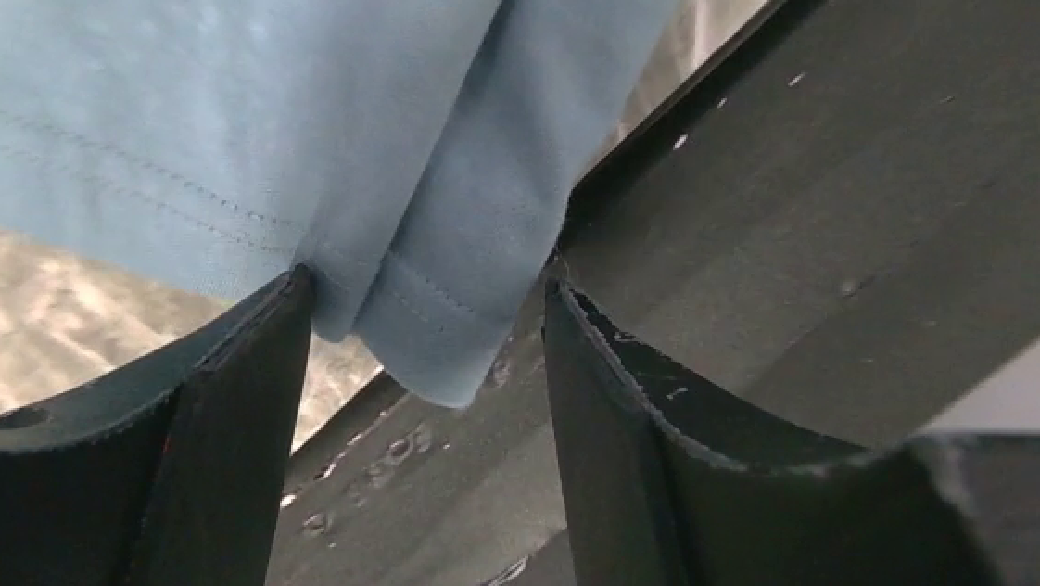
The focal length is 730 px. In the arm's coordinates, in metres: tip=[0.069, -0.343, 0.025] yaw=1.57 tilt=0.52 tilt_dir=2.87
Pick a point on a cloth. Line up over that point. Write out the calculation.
Cloth: at (221, 19)
Going straight down, the gripper lands at: (424, 280)
Gap right in the picture ≈ -0.037 m
Gap up in the picture ≈ 0.054 m
Picture right, in the arm's axes = (cos(yaw), sin(yaw)) = (cos(1.57), sin(1.57)) = (0.001, 1.000)
Picture up, in the arm's axes = (-sin(yaw), cos(yaw)) = (-1.000, 0.001)
Move = gap right · picture right + gap up · picture up = -0.037 · (0.001, 1.000) + 0.054 · (-1.000, 0.001) = (-0.054, -0.037) m
Target = tip + move = (0.069, -0.343) + (-0.054, -0.037) = (0.015, -0.380) m
Length of the move = √((-0.054)² + (-0.037)²) = 0.065 m
Lined up already (within 0.02 m)? 0.065 ≥ 0.02, so no
